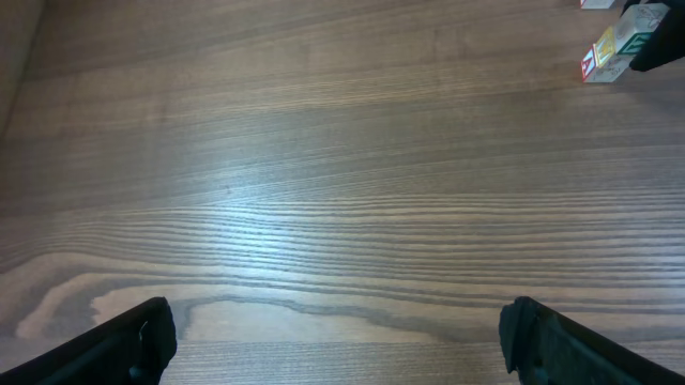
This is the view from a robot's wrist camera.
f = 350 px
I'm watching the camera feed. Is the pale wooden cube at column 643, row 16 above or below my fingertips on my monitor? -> Above
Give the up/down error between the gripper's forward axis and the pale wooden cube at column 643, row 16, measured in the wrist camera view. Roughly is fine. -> Up by 8 cm
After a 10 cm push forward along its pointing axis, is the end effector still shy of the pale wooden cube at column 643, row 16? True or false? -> True
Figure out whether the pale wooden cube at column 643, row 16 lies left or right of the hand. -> Right
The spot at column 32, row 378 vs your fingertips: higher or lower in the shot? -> Lower
